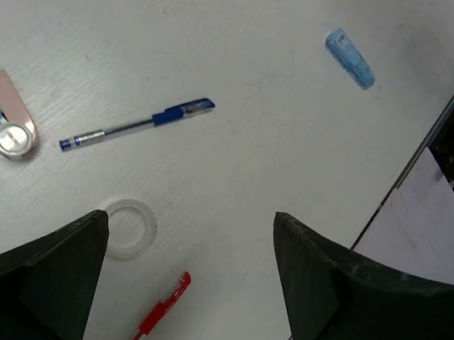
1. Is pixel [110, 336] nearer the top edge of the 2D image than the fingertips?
no
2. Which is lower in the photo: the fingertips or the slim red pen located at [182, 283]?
the slim red pen located at [182, 283]
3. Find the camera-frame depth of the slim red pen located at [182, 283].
~30.6 cm
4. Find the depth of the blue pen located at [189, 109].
~31.4 cm
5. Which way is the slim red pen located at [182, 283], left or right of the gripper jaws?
left
